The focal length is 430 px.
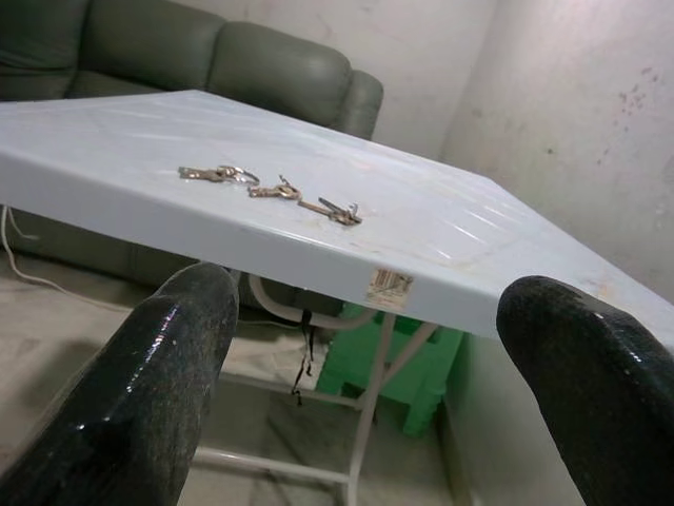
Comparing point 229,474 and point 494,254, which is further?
point 229,474

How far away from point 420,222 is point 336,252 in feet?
0.582

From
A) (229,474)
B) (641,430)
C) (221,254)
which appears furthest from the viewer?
(229,474)

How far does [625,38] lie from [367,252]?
984mm

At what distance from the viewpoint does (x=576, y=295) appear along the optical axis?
0.277 ft

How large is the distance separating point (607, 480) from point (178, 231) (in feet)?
1.027

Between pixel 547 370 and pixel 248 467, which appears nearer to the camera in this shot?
pixel 547 370

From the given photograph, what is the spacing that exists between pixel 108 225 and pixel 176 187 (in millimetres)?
60

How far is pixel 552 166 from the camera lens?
1068 mm

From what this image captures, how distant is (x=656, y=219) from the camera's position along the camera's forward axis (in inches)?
29.10

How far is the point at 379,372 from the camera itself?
84.9 centimetres

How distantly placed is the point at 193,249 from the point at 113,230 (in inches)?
2.42

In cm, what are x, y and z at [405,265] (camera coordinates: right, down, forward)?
(5.5, 0.8, 34.9)

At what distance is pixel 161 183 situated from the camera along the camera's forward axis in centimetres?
34.9

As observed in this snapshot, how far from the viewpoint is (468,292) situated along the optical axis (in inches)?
13.95

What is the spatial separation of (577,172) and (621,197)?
16.0 cm

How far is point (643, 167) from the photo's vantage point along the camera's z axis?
0.797 meters

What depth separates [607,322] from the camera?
7.3cm

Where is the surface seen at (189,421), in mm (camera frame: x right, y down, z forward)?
(-26, 29, 74)

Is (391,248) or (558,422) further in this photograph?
(391,248)

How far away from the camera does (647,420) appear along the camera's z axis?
60 mm

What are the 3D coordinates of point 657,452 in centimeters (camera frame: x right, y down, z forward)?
(4.5, 2.8, 6.0)

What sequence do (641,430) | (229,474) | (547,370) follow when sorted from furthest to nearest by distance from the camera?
(229,474) → (547,370) → (641,430)
